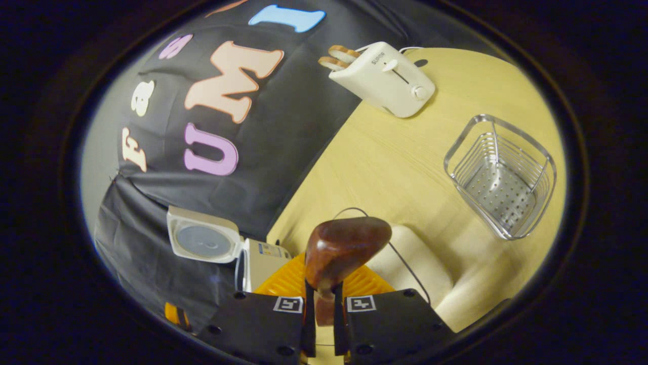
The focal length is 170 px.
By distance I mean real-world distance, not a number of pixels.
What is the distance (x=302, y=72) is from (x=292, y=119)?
0.734 ft

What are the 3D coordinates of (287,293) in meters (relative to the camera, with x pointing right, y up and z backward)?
(-0.022, -0.072, -0.075)

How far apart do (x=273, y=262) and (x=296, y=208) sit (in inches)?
11.38

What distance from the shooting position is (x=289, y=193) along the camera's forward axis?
817 millimetres

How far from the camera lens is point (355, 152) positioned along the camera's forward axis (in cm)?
42.5

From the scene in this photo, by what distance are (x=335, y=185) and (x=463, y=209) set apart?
1.090 ft

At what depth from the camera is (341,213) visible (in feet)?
1.239

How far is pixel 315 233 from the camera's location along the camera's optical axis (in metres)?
0.071

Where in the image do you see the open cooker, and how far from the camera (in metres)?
(217,243), 0.385 metres

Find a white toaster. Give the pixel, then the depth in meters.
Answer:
(382, 78), 0.206 meters

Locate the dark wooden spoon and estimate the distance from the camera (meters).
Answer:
[347, 248], 0.064 meters

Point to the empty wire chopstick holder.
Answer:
(501, 175)

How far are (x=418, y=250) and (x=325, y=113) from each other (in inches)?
23.86

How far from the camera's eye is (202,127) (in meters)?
0.508

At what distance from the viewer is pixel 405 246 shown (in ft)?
0.635

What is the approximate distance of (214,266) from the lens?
28.08 inches

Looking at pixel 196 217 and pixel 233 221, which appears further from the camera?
pixel 233 221

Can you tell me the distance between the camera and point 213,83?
0.402m

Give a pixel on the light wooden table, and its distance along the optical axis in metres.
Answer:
(400, 162), 0.287 metres

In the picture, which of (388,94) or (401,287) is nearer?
(401,287)

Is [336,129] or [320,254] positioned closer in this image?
[320,254]

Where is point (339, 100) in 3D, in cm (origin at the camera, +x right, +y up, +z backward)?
(5.9, 38.1, -55.5)
